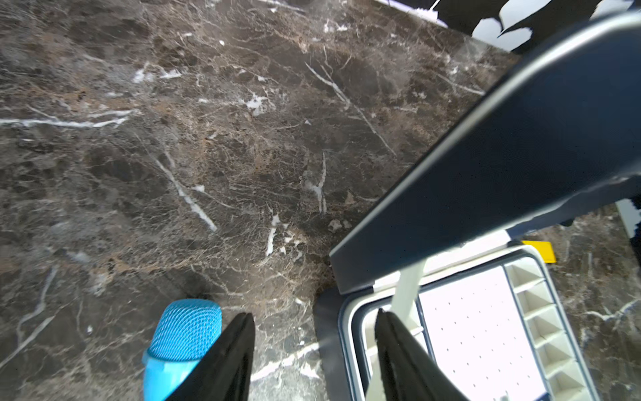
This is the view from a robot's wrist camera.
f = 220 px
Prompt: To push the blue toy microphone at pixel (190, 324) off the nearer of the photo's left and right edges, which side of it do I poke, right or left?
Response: right

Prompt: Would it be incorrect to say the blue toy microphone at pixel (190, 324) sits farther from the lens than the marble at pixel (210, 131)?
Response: yes

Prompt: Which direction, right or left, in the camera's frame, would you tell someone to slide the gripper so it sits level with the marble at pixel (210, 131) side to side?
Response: left

